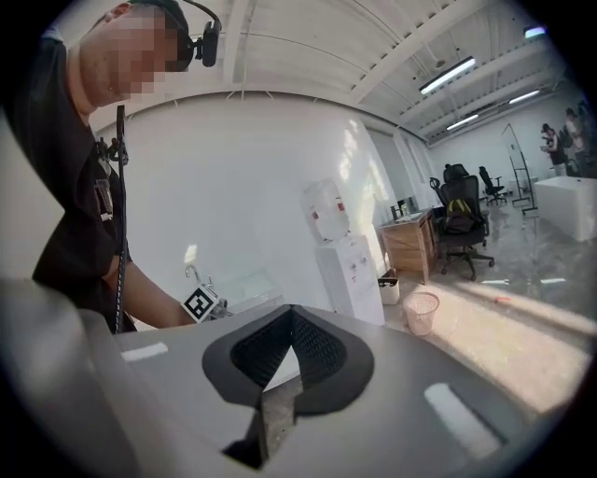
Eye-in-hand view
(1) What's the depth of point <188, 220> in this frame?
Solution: 0.97 meters or so.
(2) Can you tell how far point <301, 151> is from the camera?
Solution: The depth is 1.42 meters.
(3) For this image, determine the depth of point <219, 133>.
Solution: The camera is 1.11 meters from point <219, 133>.
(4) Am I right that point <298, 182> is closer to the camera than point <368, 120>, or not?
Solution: Yes
